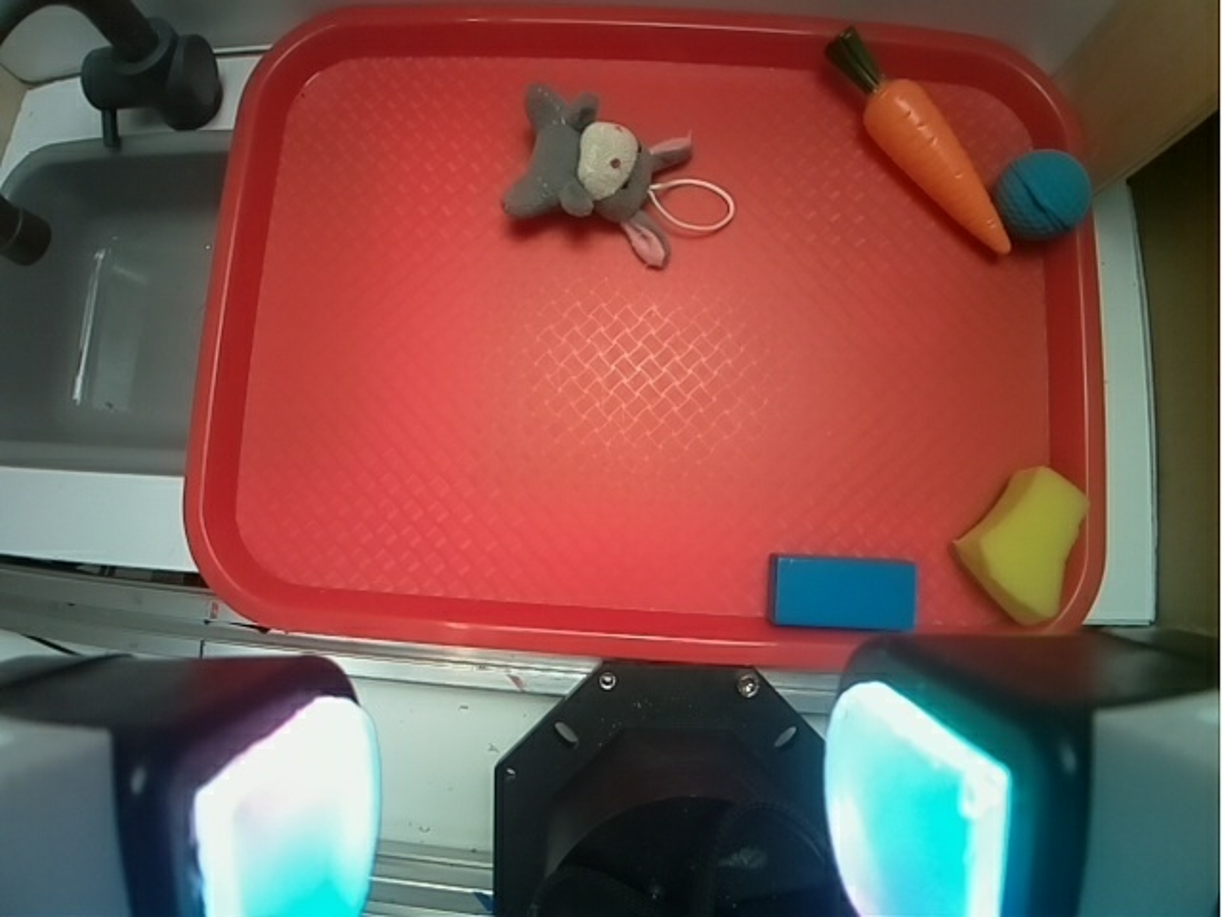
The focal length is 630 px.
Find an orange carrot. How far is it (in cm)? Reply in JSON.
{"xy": [932, 153], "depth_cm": 28.3}
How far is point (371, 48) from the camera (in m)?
0.32
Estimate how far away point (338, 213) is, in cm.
30.7
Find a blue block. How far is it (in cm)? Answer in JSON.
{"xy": [842, 591], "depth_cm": 26.8}
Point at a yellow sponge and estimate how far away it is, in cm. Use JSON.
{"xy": [1026, 545], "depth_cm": 26.2}
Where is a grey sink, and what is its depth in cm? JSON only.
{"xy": [96, 325], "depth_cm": 32.2}
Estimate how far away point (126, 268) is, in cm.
32.4
